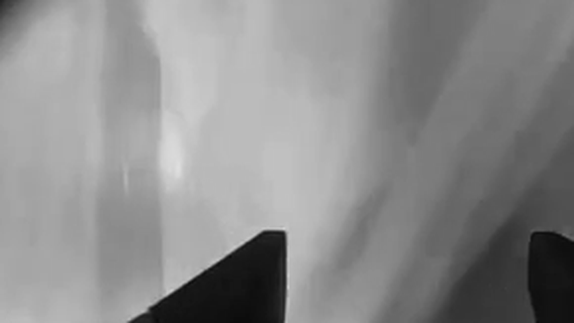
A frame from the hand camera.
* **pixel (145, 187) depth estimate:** 26.6 cm
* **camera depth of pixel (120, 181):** 28.5 cm
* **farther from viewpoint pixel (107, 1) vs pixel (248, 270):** pixel (107, 1)
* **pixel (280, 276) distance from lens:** 9.0 cm
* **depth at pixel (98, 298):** 26.3 cm
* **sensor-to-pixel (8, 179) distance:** 37.7 cm
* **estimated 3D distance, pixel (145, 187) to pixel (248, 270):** 18.8 cm
